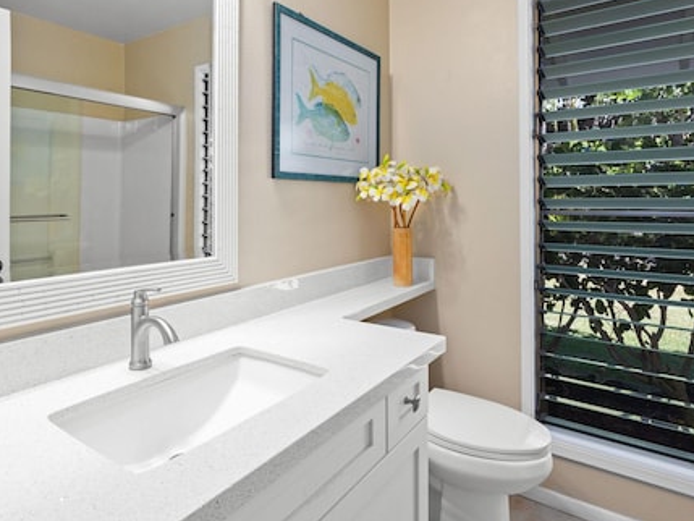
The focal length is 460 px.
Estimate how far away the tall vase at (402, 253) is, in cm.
196.3
